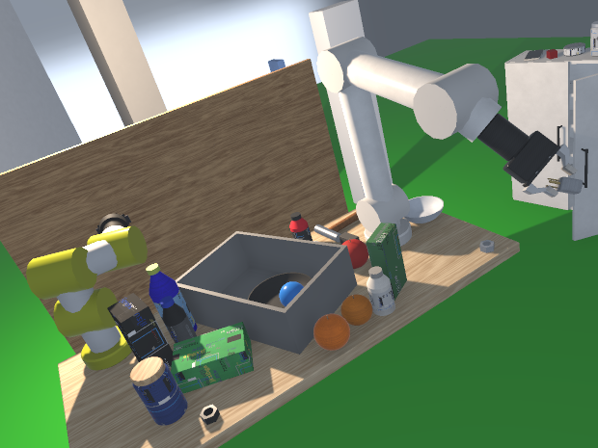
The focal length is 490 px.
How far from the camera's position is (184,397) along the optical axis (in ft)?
3.370

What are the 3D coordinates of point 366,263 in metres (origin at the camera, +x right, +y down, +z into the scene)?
(0.181, 0.107, 1.315)

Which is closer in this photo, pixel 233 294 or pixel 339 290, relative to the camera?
pixel 339 290

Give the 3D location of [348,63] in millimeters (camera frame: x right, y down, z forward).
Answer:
(113, -365, 1119)

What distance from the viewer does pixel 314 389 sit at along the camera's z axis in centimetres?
179.6

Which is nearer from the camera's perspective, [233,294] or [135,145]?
[233,294]

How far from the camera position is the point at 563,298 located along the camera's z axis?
72.87 inches

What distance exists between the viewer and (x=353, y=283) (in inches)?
48.33

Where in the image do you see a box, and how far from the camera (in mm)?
[141,329], 1092 mm

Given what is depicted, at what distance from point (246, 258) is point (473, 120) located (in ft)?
2.663

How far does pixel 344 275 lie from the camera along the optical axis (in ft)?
3.910

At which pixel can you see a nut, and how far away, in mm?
[210, 417], 964 mm

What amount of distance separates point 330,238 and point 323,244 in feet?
0.800

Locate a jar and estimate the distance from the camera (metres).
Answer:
[158,390], 0.954 metres

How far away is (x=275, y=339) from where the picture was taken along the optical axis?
110.1cm

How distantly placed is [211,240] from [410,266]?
2.622 ft

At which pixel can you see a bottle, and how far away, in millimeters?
(299, 227), 1427 millimeters

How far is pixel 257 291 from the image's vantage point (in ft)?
4.201

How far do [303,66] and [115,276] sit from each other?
0.966m

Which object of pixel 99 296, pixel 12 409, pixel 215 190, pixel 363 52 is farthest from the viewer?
pixel 12 409

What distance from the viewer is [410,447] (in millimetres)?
1482
